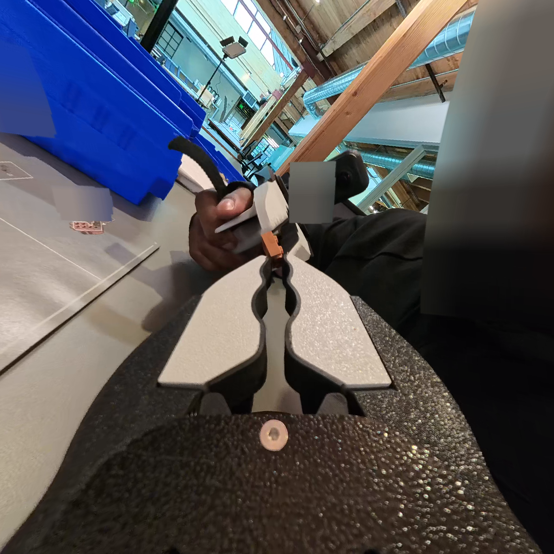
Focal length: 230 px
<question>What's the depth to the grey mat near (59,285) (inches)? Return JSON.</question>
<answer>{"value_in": 5.8}</answer>
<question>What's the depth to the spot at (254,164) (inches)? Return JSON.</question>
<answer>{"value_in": 195.9}</answer>
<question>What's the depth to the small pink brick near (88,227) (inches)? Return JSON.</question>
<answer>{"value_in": 7.8}</answer>
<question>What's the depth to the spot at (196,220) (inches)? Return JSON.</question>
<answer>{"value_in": 9.3}</answer>
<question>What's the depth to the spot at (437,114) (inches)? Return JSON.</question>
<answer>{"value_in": 113.9}</answer>
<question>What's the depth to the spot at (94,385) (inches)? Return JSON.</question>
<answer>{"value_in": 5.0}</answer>
